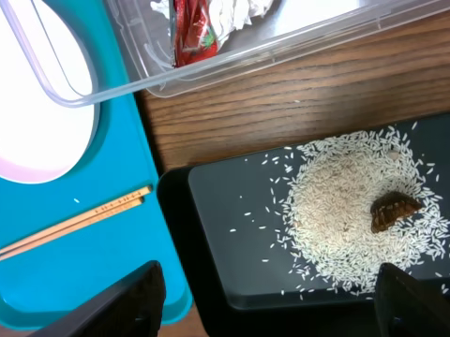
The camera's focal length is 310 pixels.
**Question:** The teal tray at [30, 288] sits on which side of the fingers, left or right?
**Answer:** My answer: left.

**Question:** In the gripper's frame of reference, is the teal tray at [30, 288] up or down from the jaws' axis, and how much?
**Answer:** Shift 0.233 metres down.

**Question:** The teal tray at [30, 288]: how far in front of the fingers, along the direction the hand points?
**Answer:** Approximately 0.214 metres.

